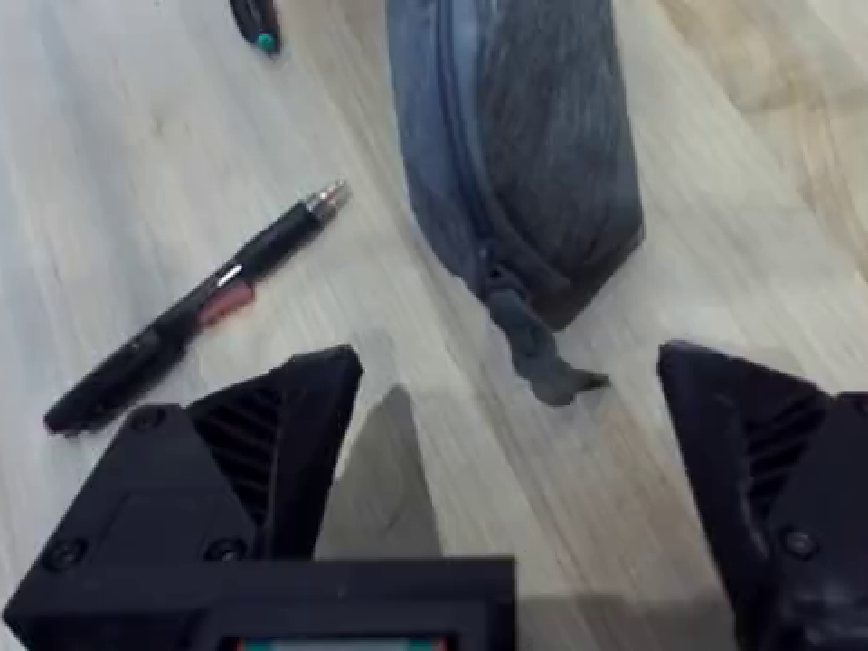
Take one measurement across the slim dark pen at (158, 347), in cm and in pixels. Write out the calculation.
True size ≈ 14.3 cm
Opposite edges: (55, 433), (348, 191)
Size in the image = √((348 - 55)² + (433 - 191)²) = 380 px
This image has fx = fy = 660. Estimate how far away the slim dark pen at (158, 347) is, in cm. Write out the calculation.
Depth = focal length · true size / size in the image = 660 · 14.3 / 380 = 24.8 cm
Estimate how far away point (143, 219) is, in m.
0.279
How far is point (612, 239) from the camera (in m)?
0.226
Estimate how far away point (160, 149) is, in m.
0.288
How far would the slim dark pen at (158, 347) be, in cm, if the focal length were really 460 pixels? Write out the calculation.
Depth = focal length · true size / size in the image = 460 · 14.3 / 380 = 17.3 cm
